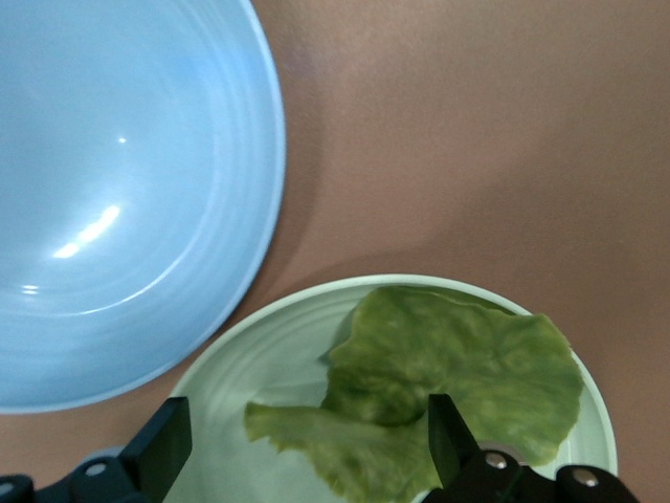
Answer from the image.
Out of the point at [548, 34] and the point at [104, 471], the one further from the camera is the point at [548, 34].
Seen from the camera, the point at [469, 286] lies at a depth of 152 mm.
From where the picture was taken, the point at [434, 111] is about 166 mm away.
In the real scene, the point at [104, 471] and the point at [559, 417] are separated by 171 mm, point to point.
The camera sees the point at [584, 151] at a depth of 172 mm.
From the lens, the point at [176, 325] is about 160 mm away.
